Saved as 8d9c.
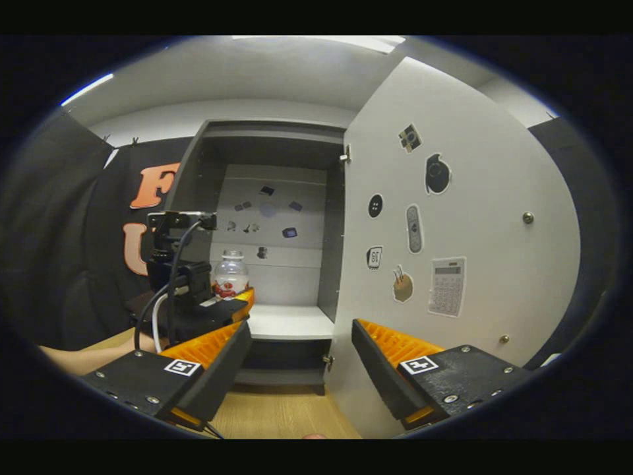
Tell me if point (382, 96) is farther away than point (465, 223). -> yes
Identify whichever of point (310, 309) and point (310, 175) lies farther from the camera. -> The farther one is point (310, 175).
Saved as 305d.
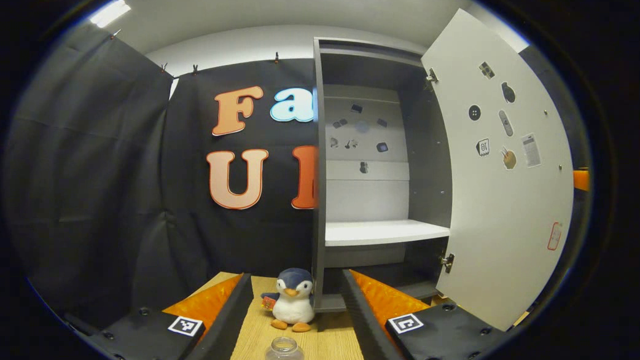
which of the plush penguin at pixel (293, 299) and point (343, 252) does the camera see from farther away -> My answer is point (343, 252).
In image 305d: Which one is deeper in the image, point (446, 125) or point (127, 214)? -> I'd go with point (127, 214).
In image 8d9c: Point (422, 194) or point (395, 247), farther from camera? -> Point (395, 247).
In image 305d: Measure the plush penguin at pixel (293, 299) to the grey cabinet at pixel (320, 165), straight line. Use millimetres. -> Straight line: 410 mm.
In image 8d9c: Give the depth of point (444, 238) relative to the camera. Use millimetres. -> Estimated at 152 mm.
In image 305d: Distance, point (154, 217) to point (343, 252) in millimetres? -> About 890 mm.
